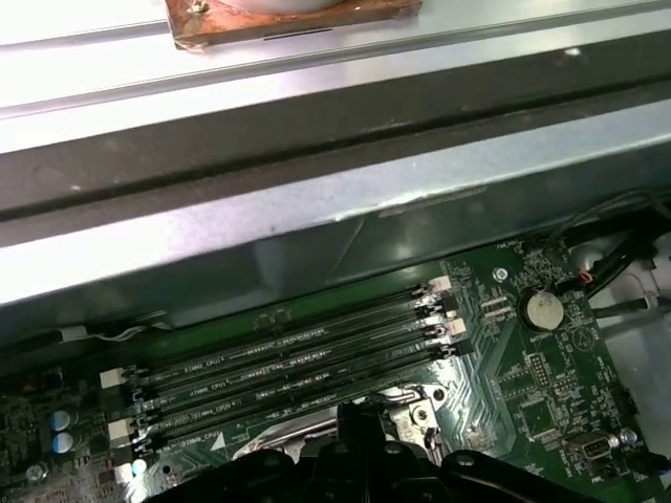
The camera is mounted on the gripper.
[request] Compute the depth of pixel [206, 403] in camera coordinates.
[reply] 186 millimeters
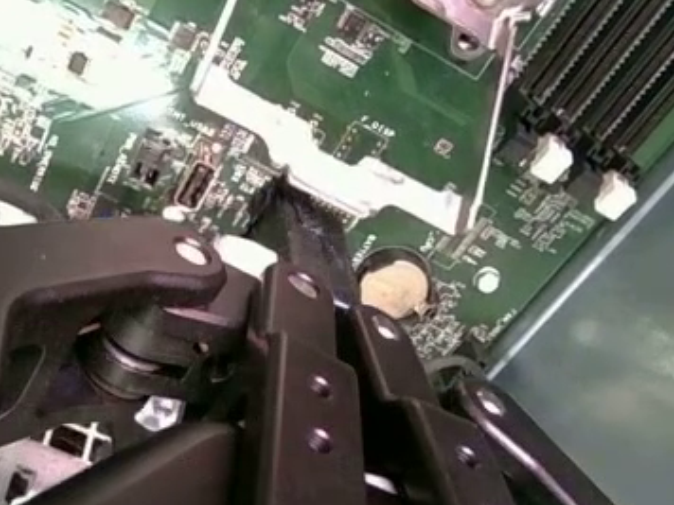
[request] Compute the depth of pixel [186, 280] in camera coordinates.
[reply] 109 millimeters
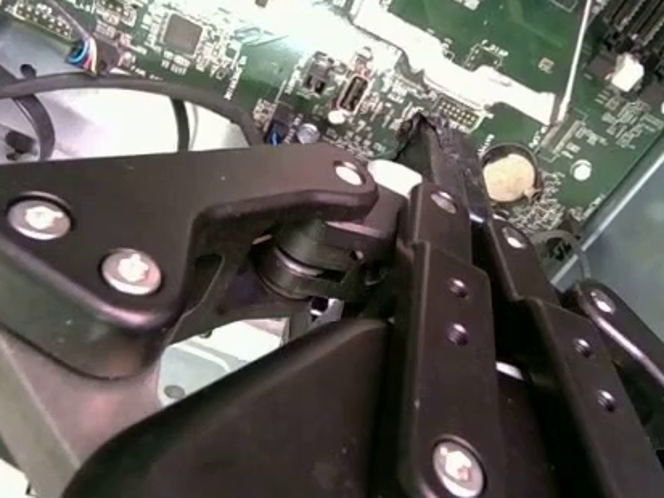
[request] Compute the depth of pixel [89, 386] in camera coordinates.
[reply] 74 millimeters
